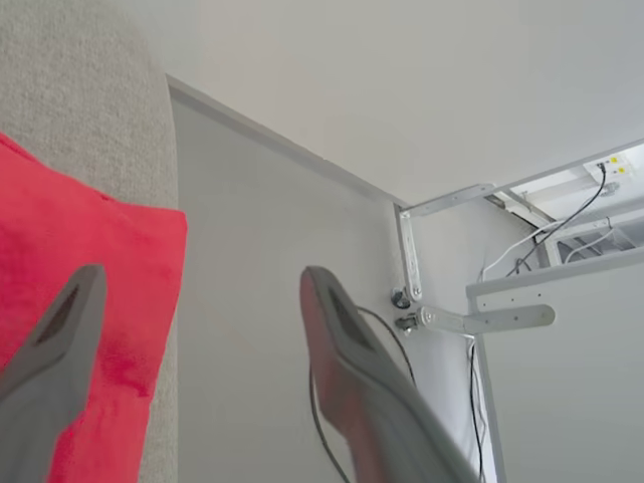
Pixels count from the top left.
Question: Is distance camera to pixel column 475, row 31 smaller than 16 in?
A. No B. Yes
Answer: A

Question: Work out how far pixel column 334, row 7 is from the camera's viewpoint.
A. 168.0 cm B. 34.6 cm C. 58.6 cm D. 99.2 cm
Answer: C

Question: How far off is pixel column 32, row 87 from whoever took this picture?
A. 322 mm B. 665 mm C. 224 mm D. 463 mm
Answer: C

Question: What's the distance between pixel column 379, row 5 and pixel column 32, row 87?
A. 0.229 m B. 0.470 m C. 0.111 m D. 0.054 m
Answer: B

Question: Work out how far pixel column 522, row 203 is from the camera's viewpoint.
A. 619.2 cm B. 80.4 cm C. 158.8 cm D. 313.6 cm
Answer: C

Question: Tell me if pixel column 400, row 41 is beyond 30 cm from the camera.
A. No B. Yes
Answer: B

